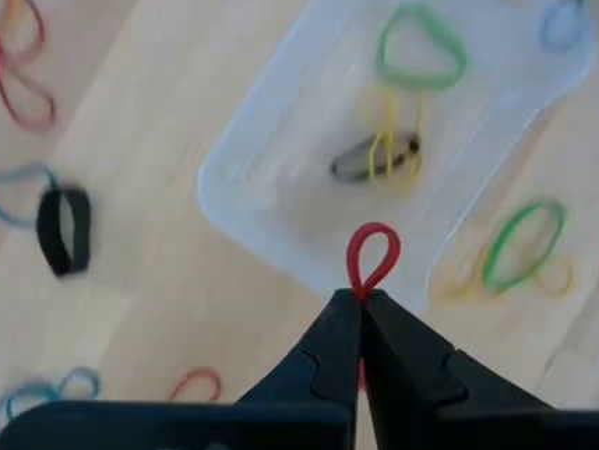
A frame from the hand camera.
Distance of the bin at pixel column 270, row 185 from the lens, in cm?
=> roughly 30.8 cm
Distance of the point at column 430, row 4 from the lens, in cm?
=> roughly 30.8 cm
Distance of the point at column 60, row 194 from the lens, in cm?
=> roughly 30.1 cm
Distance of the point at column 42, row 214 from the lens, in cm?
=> roughly 29.8 cm
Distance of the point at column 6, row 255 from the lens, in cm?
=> roughly 30.3 cm
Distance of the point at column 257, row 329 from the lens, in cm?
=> roughly 31.3 cm
